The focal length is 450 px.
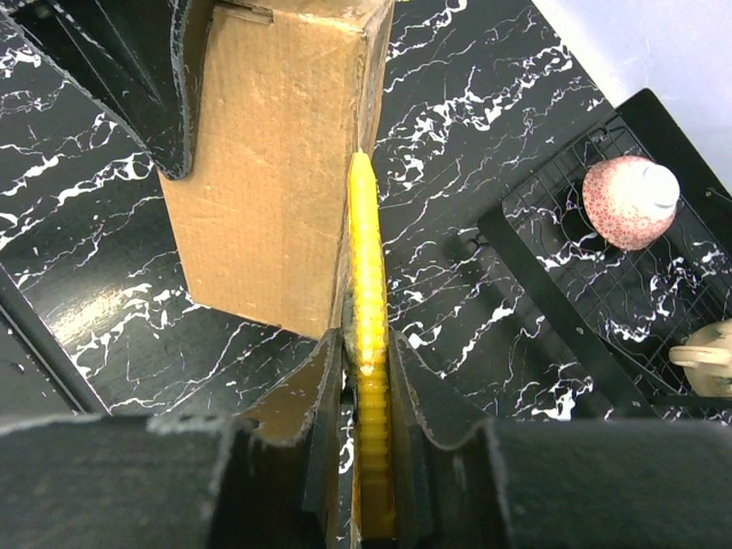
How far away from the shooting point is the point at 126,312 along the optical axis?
391mm

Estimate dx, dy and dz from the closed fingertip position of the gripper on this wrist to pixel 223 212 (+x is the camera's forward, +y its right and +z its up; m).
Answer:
(0.070, -0.070, 0.052)

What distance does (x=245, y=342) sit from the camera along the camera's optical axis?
414 mm

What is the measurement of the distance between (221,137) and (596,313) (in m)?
0.490

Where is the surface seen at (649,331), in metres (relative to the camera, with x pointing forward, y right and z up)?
(0.549, 0.344, -0.064)

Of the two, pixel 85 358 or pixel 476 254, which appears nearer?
pixel 85 358

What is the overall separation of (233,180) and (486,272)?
0.357 metres

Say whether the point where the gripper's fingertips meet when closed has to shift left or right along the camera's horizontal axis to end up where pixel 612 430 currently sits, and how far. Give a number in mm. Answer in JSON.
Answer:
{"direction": "right", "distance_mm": 20}

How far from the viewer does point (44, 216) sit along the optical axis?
39.0 centimetres

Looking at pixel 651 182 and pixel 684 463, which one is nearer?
pixel 684 463

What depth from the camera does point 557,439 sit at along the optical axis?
0.107 ft

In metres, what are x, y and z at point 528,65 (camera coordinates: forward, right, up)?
(0.591, 0.211, 0.284)

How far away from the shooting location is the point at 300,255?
0.227 metres

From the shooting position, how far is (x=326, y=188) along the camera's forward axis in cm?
19.2

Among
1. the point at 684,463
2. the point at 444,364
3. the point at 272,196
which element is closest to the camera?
the point at 684,463

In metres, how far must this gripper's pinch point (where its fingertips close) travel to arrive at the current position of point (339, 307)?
0.106

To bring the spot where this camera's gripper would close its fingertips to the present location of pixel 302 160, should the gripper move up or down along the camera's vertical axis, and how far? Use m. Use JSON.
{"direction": "up", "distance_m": 0.068}

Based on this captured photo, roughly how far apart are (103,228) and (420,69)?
1.284 feet

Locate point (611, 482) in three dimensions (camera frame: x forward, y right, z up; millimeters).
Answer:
(31, 17, -14)

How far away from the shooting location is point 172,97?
0.550 ft

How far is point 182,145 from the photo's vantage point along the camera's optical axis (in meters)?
0.186

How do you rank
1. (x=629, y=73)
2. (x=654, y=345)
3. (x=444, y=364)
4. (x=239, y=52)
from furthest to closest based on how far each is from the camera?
(x=629, y=73)
(x=654, y=345)
(x=444, y=364)
(x=239, y=52)

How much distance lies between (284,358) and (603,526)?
0.407 m

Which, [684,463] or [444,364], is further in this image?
[444,364]

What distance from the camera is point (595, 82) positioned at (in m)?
0.619

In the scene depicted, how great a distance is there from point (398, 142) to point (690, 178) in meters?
0.377

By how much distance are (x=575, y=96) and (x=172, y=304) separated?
1.862 feet
